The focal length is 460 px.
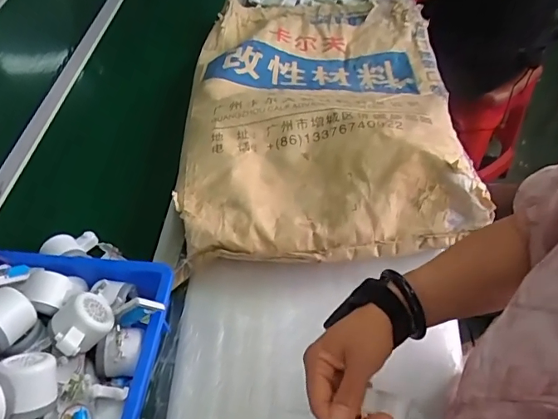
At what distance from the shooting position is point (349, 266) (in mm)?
657

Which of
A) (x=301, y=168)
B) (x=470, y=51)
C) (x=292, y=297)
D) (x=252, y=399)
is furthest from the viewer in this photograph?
(x=470, y=51)

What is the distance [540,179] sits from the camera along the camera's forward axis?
0.437 meters

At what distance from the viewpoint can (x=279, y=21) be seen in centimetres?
105.5

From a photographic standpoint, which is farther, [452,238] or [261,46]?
[261,46]

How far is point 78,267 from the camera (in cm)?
62.9

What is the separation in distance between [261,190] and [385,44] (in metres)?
0.576

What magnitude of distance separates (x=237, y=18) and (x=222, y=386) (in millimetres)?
801

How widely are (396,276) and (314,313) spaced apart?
0.207 metres

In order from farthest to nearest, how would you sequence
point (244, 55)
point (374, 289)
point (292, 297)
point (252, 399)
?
point (244, 55) → point (292, 297) → point (252, 399) → point (374, 289)

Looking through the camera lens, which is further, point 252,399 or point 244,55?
point 244,55

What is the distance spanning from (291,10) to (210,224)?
0.680 metres

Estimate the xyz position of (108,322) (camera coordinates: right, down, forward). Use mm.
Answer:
(-201, 134, 536)

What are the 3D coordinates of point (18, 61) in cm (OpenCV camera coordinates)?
(-99.0, -56.4, 171.5)

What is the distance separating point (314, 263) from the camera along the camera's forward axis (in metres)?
0.649

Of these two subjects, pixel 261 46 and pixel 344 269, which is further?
pixel 261 46

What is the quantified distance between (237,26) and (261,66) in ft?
0.618

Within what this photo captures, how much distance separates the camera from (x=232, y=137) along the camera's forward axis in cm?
73.2

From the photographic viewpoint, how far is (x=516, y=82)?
4.576ft

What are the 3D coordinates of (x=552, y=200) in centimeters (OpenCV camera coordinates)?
(23.4, -0.8, 40.3)

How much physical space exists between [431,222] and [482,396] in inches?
14.00

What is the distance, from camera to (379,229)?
649 mm

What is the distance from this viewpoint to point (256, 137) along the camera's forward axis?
0.730 meters
